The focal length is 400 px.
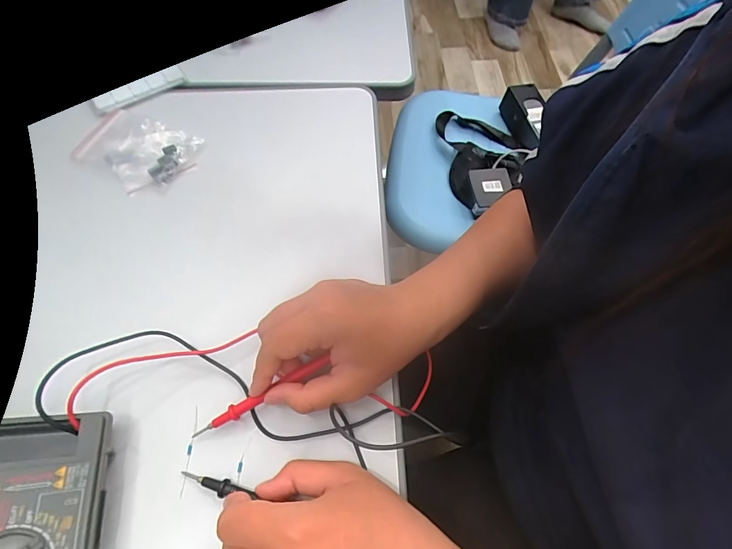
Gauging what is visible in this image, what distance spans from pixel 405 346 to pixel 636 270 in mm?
134

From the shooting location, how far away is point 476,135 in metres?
0.737

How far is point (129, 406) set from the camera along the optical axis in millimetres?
282

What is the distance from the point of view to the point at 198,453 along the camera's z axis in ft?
0.883

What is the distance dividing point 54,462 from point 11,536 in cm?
3.7

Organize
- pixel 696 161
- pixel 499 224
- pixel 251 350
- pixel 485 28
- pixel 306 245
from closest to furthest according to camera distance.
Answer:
1. pixel 696 161
2. pixel 251 350
3. pixel 499 224
4. pixel 306 245
5. pixel 485 28

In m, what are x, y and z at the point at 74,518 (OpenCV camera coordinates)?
(-0.164, 0.138, 0.224)

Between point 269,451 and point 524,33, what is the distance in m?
1.198

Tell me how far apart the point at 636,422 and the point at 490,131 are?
2.167 ft

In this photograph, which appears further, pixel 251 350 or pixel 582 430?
pixel 251 350

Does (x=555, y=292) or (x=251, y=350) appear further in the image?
(x=251, y=350)

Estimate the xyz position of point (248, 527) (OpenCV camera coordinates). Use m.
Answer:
(-0.060, 0.129, 0.202)

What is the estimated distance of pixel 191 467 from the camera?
0.265 m

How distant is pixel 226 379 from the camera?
0.291 meters

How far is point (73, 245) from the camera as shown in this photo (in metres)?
0.400

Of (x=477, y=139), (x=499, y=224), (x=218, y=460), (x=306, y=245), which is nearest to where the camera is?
(x=218, y=460)

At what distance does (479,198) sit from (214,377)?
49.2cm

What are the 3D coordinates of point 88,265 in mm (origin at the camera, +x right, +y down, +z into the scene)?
(-289, -9, 415)

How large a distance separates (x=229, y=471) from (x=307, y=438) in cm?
5.5

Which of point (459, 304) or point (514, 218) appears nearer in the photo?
point (459, 304)

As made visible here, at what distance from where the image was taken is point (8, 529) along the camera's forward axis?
211 mm

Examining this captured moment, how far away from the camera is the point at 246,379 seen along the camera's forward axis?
29.6cm

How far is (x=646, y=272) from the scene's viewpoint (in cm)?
18.6
